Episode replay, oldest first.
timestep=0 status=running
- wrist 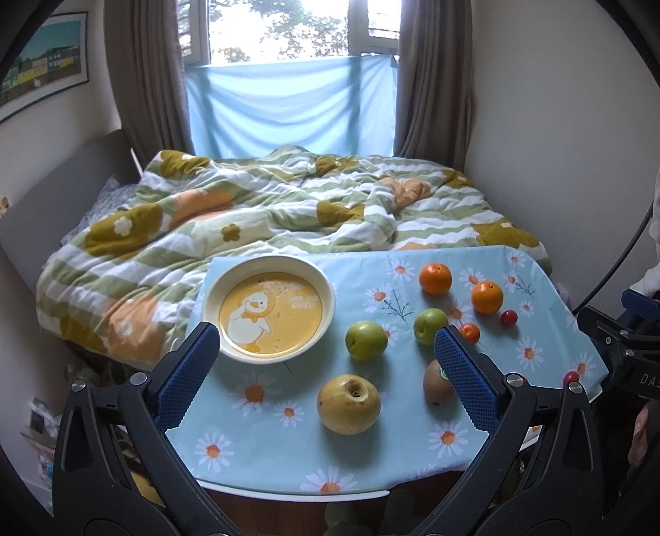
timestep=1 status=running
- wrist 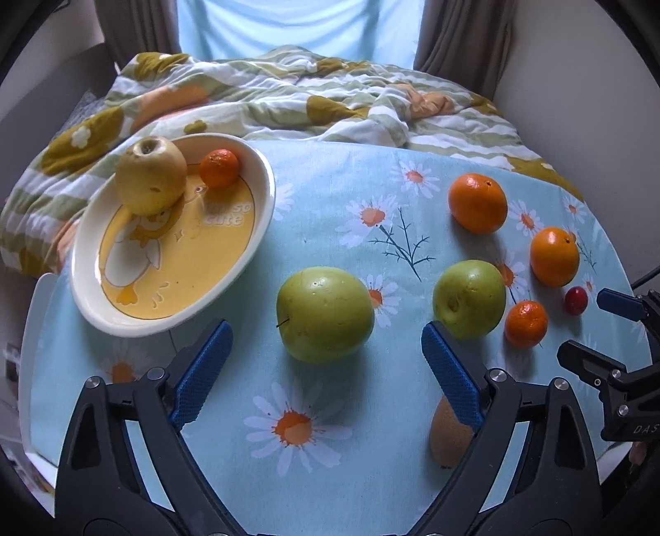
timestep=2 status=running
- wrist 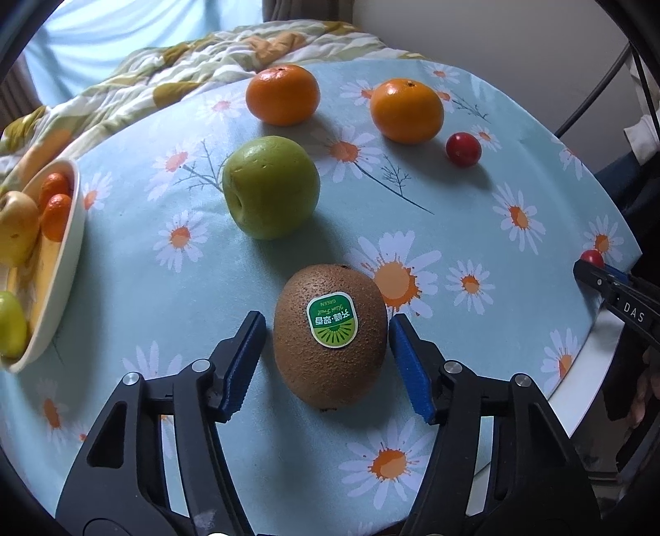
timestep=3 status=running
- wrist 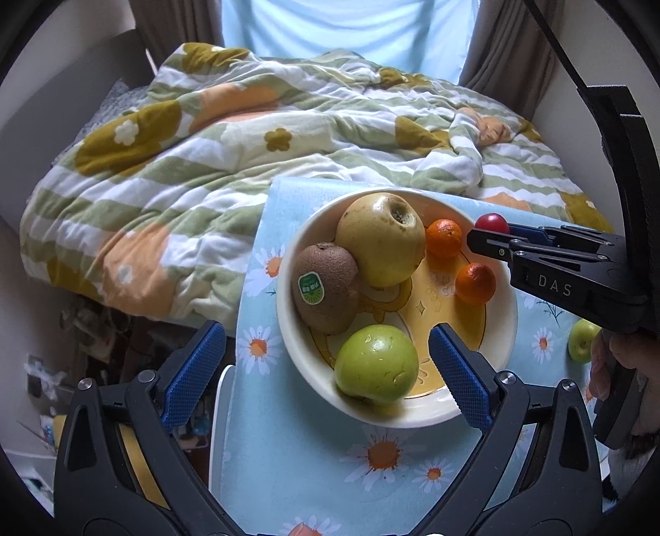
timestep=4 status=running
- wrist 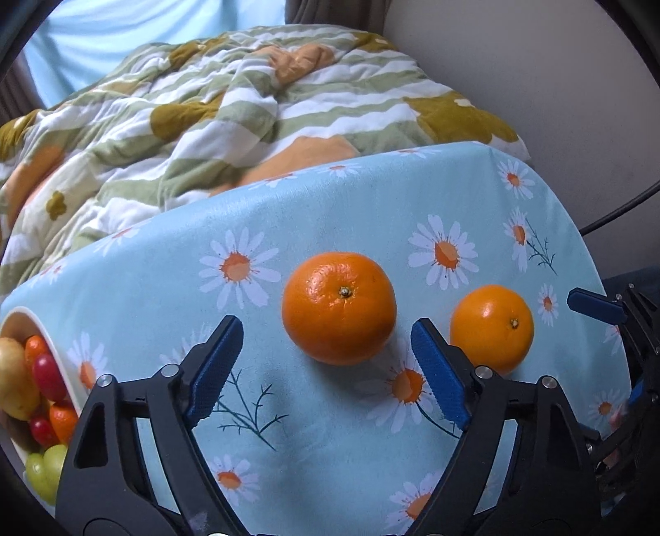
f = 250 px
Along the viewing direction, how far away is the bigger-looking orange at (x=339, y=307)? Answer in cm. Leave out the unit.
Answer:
10.6
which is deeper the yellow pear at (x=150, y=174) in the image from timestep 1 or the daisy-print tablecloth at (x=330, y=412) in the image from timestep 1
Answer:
yellow pear
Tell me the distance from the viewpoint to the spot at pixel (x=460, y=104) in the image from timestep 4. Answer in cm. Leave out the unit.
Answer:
40.3
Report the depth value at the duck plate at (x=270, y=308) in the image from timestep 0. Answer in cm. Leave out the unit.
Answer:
38.0
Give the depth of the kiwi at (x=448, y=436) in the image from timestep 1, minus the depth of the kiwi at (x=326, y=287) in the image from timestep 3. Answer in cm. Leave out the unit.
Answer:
-6.0
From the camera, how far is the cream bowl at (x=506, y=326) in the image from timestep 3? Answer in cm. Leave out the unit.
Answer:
16.7
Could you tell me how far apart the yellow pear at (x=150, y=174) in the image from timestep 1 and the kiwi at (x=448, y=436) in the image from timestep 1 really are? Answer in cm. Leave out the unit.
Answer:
26.7
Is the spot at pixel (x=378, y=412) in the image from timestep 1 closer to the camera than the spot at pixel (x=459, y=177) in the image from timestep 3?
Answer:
Yes
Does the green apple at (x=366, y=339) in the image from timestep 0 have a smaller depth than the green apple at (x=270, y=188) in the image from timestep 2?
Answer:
No
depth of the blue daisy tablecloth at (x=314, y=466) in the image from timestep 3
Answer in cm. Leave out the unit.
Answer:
13.8
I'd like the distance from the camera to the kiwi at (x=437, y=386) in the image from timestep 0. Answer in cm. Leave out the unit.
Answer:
25.4
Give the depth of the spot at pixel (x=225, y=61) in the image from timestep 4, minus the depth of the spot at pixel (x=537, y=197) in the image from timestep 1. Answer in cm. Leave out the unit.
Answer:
29.5
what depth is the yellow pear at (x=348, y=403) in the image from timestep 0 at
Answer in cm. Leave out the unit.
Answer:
22.1
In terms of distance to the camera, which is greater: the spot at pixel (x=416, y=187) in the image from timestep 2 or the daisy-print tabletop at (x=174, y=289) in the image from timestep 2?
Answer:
spot at pixel (x=416, y=187) in the image from timestep 2
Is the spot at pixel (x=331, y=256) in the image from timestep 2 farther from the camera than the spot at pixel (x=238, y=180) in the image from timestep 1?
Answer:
No
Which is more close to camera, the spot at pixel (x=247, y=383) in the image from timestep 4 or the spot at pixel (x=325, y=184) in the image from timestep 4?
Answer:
spot at pixel (x=247, y=383) in the image from timestep 4
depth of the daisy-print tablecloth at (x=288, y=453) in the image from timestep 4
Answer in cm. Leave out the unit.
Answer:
11.2
